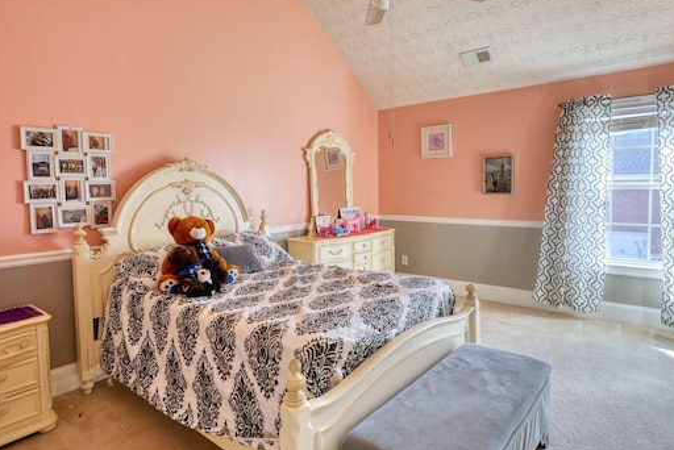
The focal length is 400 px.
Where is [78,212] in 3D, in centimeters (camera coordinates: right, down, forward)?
(-175, -9, 270)

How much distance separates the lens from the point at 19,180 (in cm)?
244

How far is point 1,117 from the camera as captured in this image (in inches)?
92.1

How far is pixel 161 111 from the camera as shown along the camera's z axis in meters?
3.08

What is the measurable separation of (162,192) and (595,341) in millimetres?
3743

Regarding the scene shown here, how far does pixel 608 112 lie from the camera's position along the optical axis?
145 inches

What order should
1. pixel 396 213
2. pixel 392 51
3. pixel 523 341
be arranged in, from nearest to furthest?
pixel 523 341, pixel 392 51, pixel 396 213

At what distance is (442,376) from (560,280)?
2.64 meters

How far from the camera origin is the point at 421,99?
16.1 ft

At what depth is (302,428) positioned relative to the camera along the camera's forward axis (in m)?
1.44

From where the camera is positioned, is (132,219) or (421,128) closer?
(132,219)

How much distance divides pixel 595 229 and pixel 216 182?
3502 millimetres

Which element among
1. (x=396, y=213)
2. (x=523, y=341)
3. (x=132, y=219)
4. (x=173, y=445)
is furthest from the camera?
(x=396, y=213)

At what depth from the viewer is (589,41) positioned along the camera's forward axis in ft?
11.5

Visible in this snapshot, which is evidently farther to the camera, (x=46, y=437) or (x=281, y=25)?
(x=281, y=25)

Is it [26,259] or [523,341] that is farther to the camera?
[523,341]

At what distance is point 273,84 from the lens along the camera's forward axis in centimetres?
392

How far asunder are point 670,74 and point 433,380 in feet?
11.6

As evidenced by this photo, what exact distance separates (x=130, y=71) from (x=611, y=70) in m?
4.17

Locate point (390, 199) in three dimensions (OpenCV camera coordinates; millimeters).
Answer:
(718, -354, 5434)

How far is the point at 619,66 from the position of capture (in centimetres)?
367

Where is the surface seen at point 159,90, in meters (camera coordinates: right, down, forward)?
(-1.37, -1.05, 3.06)

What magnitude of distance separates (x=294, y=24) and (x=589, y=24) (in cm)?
270
